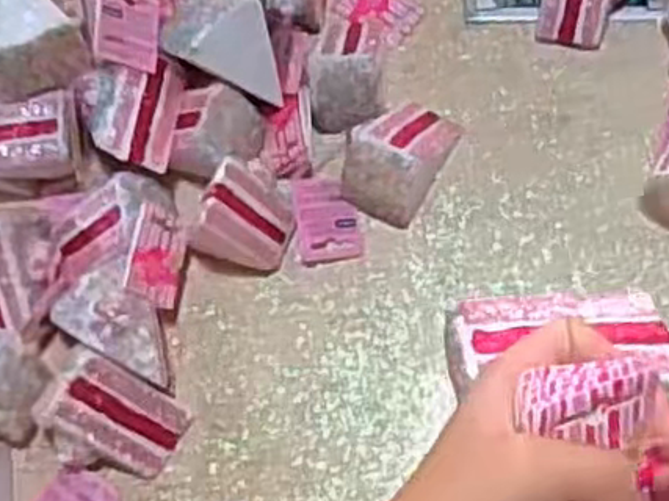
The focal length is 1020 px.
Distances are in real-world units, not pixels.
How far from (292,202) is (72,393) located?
191 mm

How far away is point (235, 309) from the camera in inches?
27.54

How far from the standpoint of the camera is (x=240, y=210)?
665 mm

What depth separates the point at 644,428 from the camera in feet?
1.060

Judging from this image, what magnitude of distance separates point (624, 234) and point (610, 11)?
0.559 ft

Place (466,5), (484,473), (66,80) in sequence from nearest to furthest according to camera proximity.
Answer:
1. (484,473)
2. (66,80)
3. (466,5)

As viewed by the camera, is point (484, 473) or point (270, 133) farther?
point (270, 133)

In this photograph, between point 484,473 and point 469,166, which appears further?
point 469,166

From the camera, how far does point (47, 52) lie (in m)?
0.660

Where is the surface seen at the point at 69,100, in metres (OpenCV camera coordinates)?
(-0.173, -0.099, 0.683)

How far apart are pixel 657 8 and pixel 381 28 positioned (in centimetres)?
20.9

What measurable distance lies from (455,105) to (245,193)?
17.4cm

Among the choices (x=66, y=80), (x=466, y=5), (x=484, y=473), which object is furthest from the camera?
(x=466, y=5)

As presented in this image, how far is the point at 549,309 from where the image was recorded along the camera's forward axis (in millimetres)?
401

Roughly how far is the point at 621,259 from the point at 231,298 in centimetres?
26.7

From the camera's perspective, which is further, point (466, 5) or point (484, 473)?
point (466, 5)

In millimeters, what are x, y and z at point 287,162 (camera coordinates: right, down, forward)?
(-33, -63, 722)

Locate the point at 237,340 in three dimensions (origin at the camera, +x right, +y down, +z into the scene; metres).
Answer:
(-0.064, 0.059, 0.693)

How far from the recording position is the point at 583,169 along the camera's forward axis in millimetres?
713

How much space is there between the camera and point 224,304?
701 mm

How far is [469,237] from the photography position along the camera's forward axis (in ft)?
2.301

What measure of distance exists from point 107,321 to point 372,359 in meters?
0.173

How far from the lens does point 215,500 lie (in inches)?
26.00
